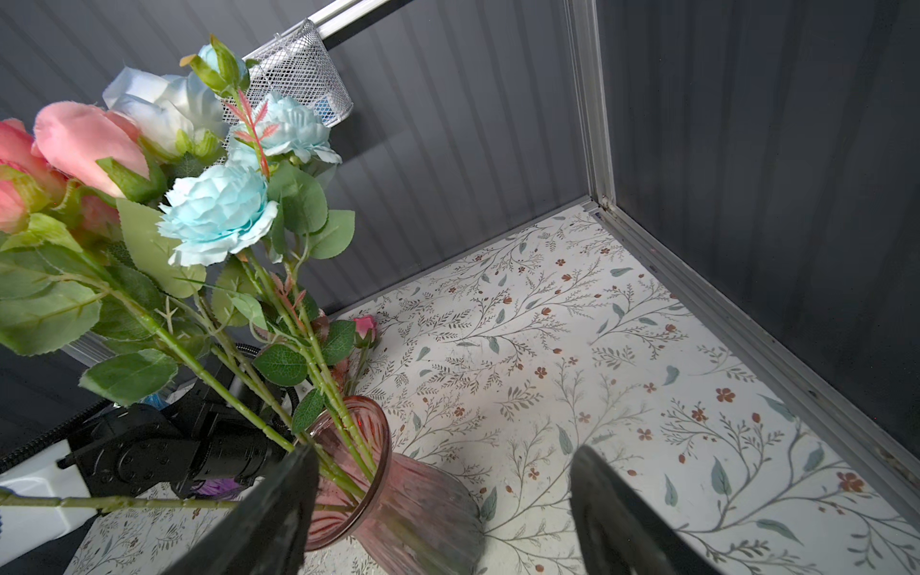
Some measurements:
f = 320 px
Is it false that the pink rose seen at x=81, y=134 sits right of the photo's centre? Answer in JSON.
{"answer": "yes"}
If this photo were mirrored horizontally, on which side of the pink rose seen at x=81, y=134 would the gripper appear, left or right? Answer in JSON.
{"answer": "left"}
